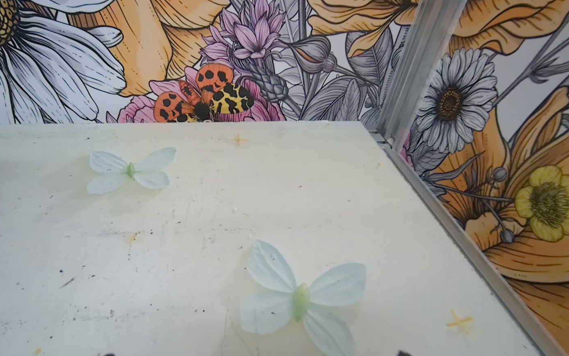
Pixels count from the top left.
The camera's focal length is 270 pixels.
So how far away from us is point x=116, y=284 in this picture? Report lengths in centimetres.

19.8

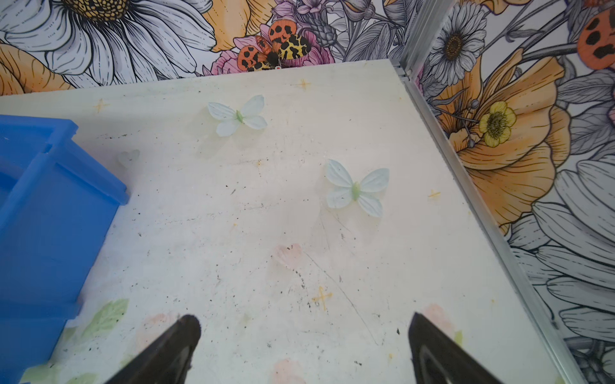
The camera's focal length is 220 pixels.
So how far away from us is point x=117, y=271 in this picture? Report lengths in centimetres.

27.1

